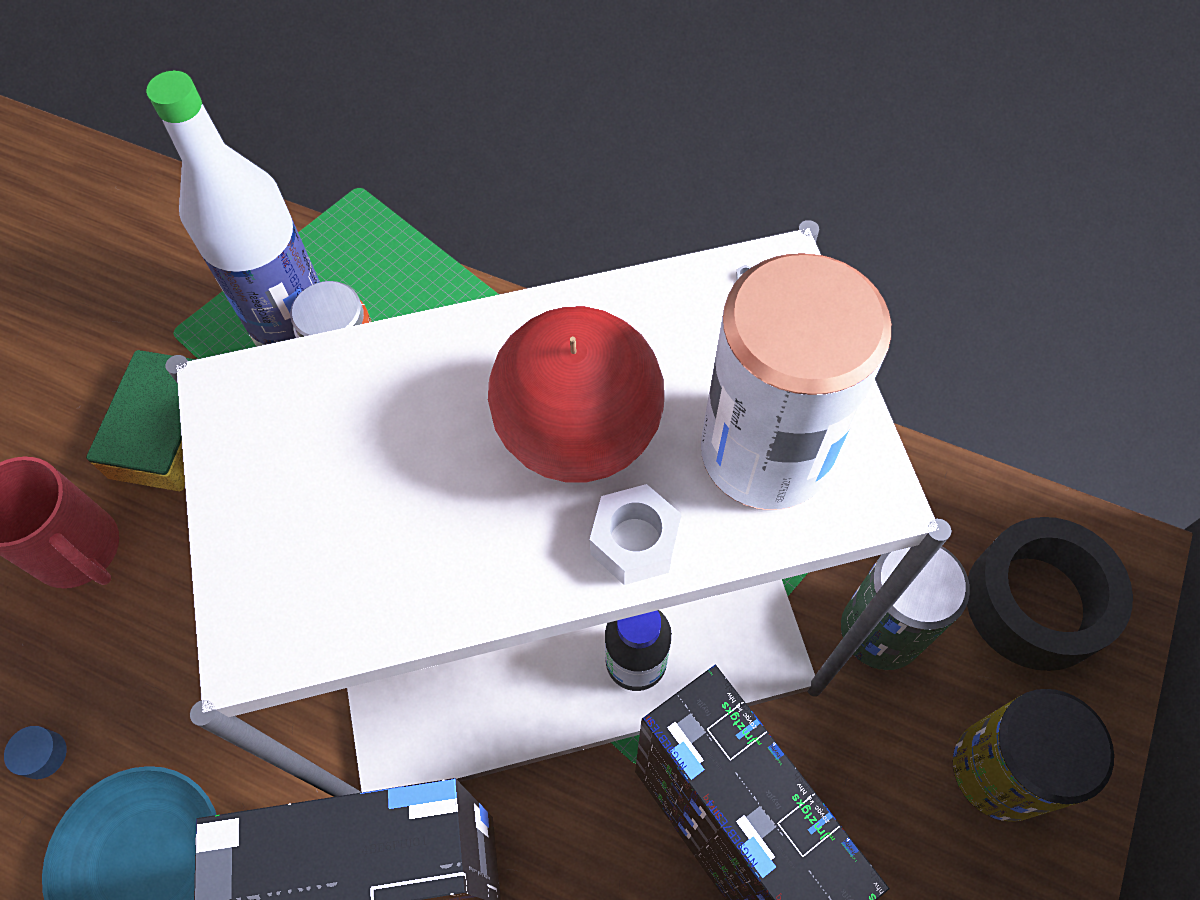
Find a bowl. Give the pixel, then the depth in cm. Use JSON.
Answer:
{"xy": [128, 839], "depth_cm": 73.9}

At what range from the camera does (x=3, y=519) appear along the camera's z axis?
803 millimetres

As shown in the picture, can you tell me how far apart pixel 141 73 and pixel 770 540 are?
1.911 metres

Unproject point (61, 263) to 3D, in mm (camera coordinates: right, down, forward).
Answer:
(-523, -181, 976)

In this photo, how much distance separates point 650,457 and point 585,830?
368mm

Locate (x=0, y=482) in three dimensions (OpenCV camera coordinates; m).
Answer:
(-0.468, 0.025, 0.785)

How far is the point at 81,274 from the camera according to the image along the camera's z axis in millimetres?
970

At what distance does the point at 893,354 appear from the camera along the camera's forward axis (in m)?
1.638

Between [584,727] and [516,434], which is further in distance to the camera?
[584,727]

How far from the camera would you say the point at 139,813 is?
0.747 metres

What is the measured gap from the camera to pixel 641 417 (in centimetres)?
44.8

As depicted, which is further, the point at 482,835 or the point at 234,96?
the point at 234,96

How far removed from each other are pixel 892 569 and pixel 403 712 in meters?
0.378

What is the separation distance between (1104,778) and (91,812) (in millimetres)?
706

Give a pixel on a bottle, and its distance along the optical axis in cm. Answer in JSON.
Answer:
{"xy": [638, 650], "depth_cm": 69.4}

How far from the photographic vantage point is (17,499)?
2.658 ft

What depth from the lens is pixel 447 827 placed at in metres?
0.557

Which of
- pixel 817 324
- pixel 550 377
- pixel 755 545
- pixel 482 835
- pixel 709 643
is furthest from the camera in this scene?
pixel 709 643

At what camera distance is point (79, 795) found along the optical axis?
75.7 centimetres
